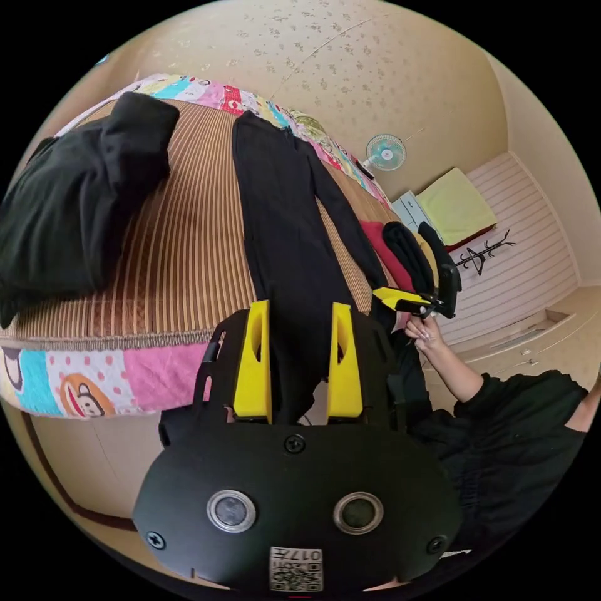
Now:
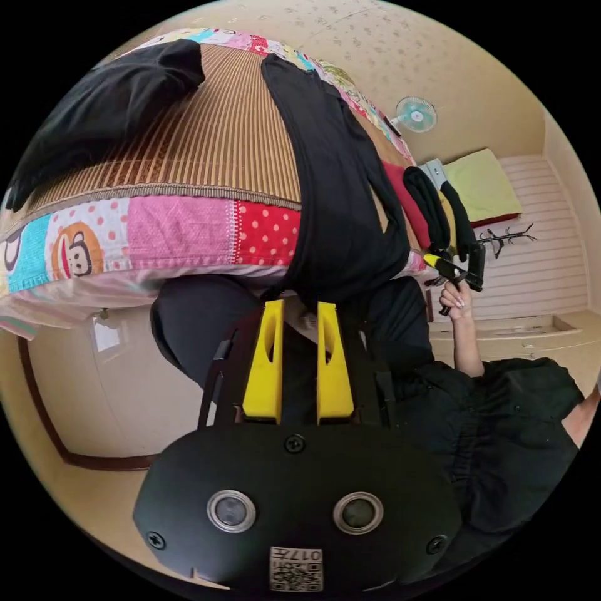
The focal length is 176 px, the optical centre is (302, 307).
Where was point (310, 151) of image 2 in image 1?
[292, 248]
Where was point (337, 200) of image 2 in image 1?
[323, 302]
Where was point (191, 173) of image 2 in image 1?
[177, 314]
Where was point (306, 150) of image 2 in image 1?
[288, 249]
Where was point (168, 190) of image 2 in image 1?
[158, 341]
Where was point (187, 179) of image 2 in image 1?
[174, 323]
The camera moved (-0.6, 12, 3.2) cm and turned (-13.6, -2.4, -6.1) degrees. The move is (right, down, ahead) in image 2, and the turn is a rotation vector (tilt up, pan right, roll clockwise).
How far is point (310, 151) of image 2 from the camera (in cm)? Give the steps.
Match in image 1: (292, 248)
Lens distortion: too large to triangulate
Estimated depth ≈ 27.5 cm
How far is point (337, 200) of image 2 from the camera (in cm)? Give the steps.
Match in image 1: (323, 302)
Lens distortion: too large to triangulate
Estimated depth ≈ 30.1 cm
